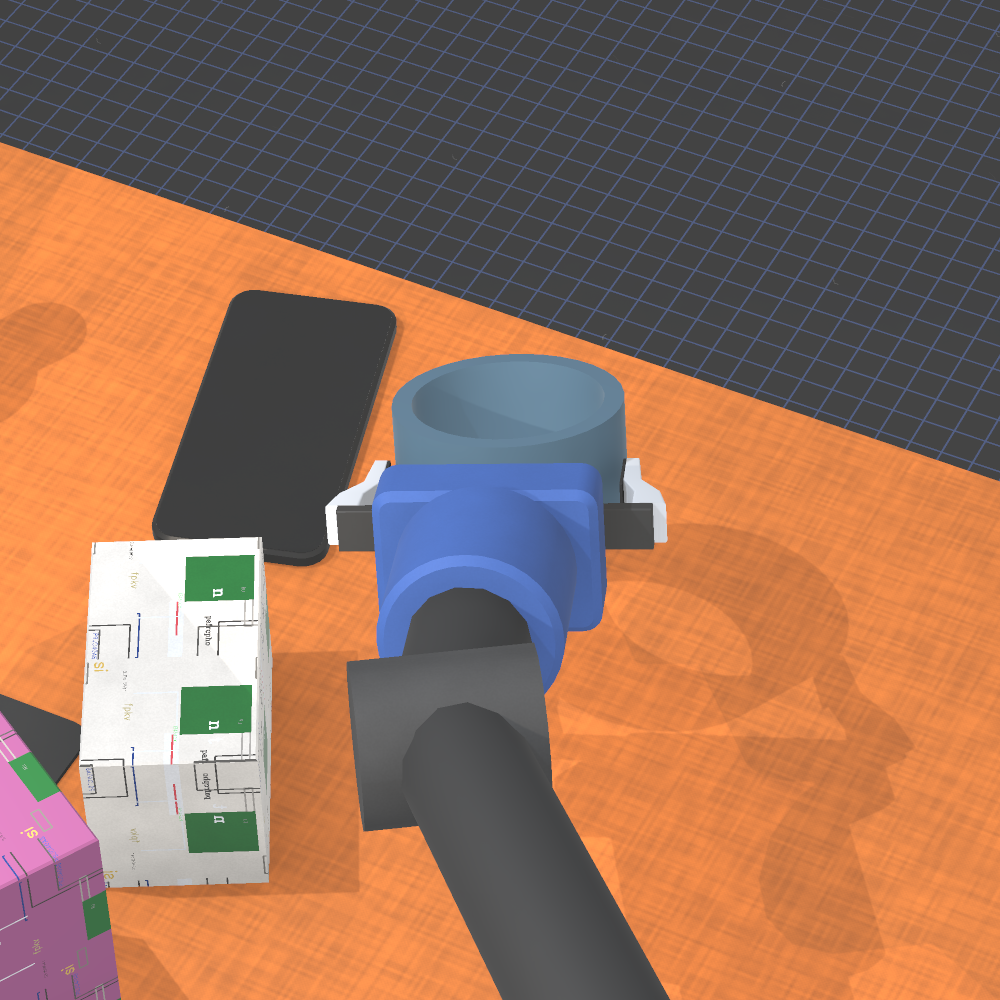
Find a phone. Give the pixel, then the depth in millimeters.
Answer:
(277, 423), 1737 millimeters

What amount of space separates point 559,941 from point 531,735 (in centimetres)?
15.0

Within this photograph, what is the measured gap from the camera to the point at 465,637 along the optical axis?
138.5 centimetres

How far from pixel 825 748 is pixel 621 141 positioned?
5.636ft

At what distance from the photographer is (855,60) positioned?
3352 millimetres

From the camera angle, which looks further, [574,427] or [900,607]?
[900,607]

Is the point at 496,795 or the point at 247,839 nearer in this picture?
the point at 496,795

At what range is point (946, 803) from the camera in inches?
62.72

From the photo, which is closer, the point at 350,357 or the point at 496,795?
the point at 496,795

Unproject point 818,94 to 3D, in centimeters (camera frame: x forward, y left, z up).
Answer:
(332.3, -26.5, 33.8)

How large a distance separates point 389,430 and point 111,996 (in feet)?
1.445

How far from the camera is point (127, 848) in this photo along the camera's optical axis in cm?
155.2

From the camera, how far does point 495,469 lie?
1.494m

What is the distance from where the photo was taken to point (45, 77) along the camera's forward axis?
11.005 feet

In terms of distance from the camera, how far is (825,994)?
152.9 centimetres

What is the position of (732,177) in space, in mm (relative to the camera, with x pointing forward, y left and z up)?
(3252, -189, 263)

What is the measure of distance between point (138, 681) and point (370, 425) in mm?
241

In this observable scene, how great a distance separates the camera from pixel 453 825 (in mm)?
1283
